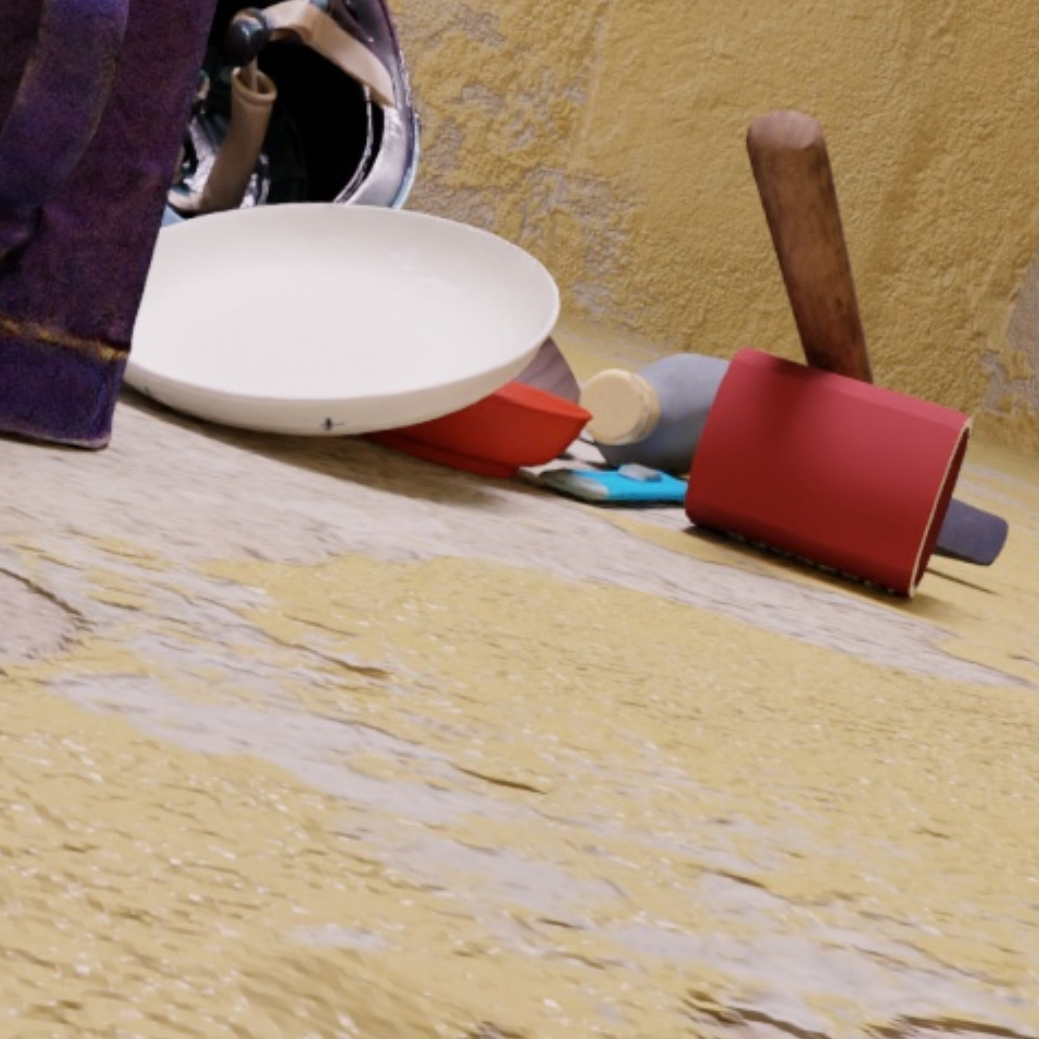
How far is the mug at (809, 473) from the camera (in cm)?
85.7
